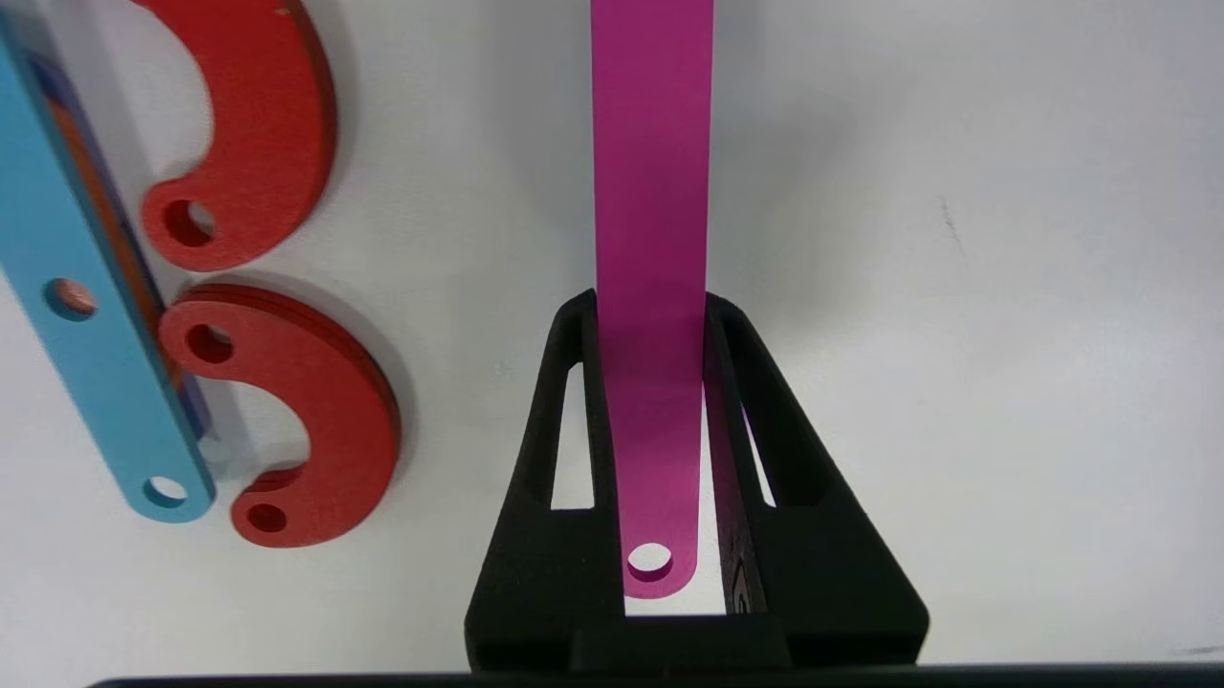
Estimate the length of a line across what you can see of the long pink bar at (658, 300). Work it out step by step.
Actual size: about 2.0 cm
Edges: (597, 300), (705, 300)
Size in the image = 705 - 597 = 108 px
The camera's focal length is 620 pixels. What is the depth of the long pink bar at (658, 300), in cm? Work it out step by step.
Depth = focal length * actual size / size in the image = 620 * 2.0 / 108 = 11.5 cm
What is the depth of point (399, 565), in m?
0.176
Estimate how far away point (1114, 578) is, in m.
0.186
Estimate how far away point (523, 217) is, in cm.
13.2
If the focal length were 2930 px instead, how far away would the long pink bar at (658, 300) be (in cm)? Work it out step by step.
Depth = focal length * actual size / size in the image = 2930 * 2.0 / 108 = 54.3 cm
